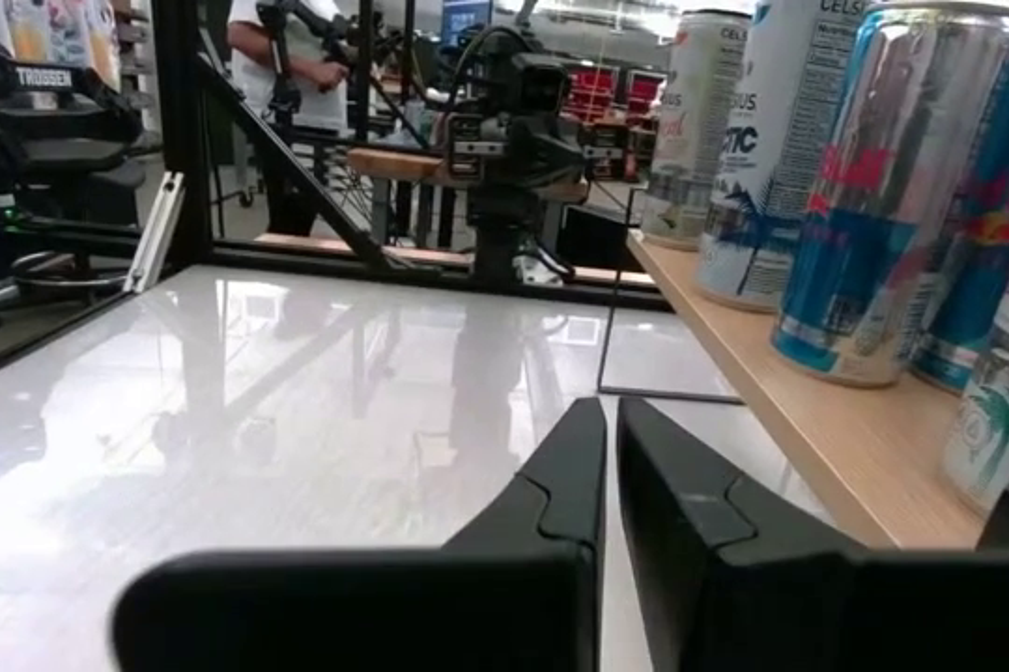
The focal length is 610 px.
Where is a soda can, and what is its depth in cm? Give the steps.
Position in the image: (937, 47)
Edges: (824, 159), (950, 204)
Size in pixels = sqrt((950 - 824)^2 + (204 - 159)^2) = 134 px
Actual size: about 4.7 cm
Depth = focal length * actual size / size in pixels = 610 * 4.7 / 134 = 21.4 cm
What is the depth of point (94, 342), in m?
0.48
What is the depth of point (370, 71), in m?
2.13
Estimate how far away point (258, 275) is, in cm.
69.1
